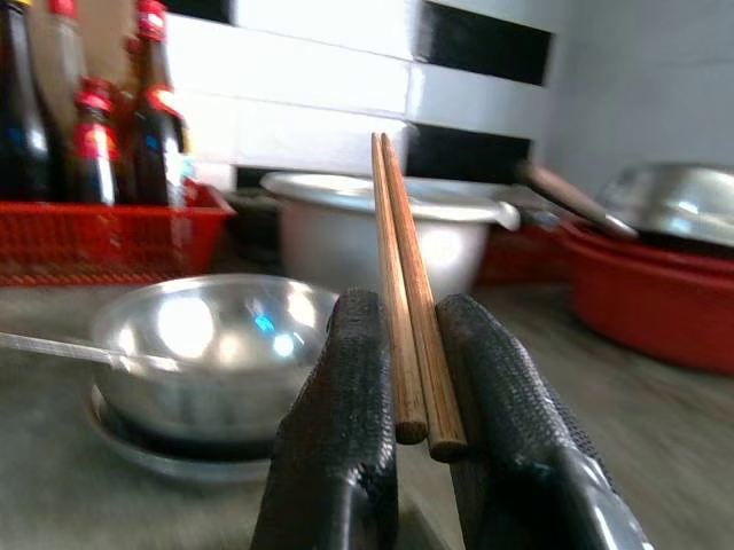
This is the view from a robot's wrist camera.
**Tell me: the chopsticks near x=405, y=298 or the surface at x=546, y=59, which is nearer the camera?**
chopsticks near x=405, y=298

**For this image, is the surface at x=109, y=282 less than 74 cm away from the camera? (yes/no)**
yes

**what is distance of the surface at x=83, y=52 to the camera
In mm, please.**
528

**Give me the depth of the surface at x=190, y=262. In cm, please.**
49.7

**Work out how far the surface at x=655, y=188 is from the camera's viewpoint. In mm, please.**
459

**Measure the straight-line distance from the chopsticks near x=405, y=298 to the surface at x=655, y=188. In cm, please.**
45.8

